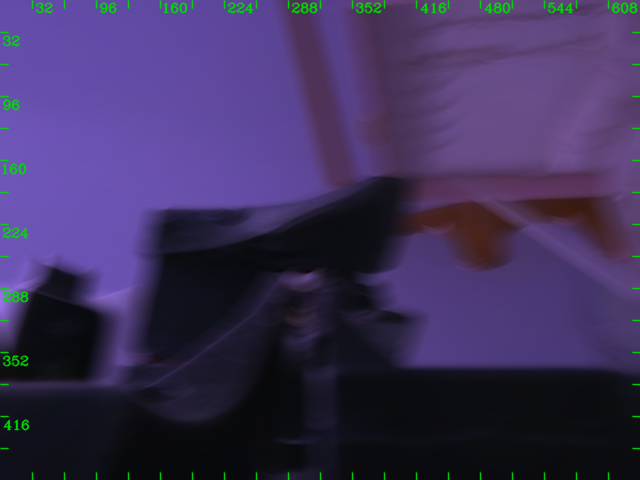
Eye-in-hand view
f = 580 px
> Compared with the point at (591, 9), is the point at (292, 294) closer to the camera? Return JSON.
{"answer": true}
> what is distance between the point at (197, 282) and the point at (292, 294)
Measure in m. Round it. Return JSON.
{"answer_m": 0.12}
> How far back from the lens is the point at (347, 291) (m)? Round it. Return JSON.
{"answer_m": 0.24}
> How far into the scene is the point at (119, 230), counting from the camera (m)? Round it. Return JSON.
{"answer_m": 0.85}
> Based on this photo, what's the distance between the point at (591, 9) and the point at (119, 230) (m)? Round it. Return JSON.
{"answer_m": 0.73}
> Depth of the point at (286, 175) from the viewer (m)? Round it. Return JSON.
{"answer_m": 0.82}
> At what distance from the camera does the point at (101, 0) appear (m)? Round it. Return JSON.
{"answer_m": 0.84}
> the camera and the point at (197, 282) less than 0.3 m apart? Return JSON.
{"answer": true}
